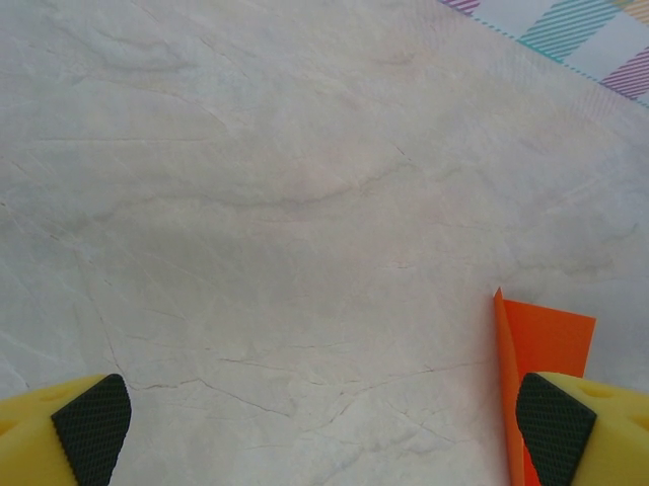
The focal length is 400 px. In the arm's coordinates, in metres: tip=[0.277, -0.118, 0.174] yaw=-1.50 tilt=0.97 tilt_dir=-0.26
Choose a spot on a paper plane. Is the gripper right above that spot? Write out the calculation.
Paper plane: at (543, 339)
Where the gripper would land: (201, 418)
Gap right in the picture: about 0.269 m
Gap up in the picture: about 0.060 m
Picture right, in the arm's axes = (cos(yaw), sin(yaw)) = (cos(-1.50), sin(-1.50)) = (0.071, -0.997)
Picture up, in the arm's axes = (-sin(yaw), cos(yaw)) = (0.997, 0.071)
Move = gap right * picture right + gap up * picture up = 0.269 * (0.071, -0.997) + 0.060 * (0.997, 0.071) = (0.079, -0.264) m
Goal = tip + move = (0.277, -0.118) + (0.079, -0.264) = (0.356, -0.382) m
Length of the move = sqrt(0.079^2 + (-0.264)^2) = 0.276 m
Lined up (within 0.02 m)? 0.276 >= 0.02, so no
